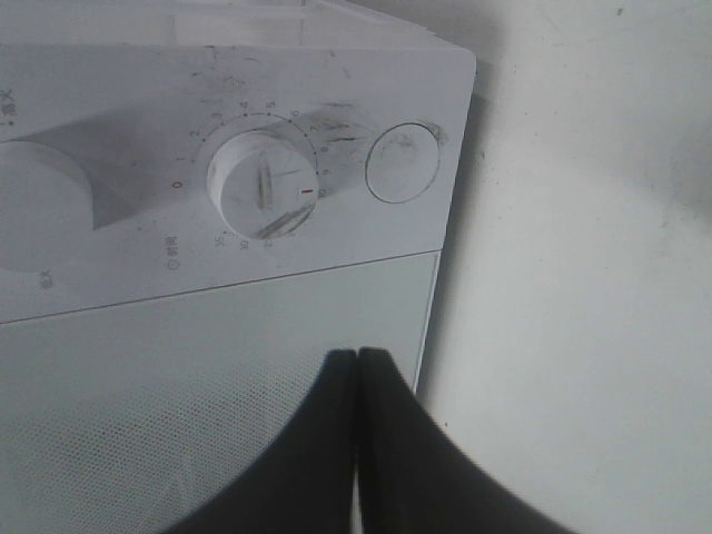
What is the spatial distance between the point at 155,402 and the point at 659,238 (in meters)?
0.203

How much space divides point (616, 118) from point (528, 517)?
16.4 centimetres

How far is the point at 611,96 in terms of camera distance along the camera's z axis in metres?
0.193

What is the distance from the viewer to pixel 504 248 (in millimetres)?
251

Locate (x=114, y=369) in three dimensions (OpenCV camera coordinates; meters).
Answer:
(-0.095, 0.049, 0.221)

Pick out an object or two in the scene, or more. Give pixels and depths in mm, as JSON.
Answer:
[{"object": "round button", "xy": [402, 162], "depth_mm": 232}]

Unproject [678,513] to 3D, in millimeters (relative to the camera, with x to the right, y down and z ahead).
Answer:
(108, 90, 188)

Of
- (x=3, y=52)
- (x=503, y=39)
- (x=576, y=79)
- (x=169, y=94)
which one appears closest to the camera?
(x=3, y=52)

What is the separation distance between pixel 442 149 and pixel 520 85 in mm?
40

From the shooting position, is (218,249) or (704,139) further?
(218,249)

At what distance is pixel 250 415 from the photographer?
0.263m

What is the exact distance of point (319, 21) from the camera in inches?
9.49

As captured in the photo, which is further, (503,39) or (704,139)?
(503,39)

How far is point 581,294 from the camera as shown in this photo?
21.5 centimetres

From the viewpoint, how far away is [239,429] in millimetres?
265

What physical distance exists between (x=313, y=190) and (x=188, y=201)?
4.5cm

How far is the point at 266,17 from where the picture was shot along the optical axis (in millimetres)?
229

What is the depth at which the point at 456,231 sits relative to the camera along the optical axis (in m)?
0.283
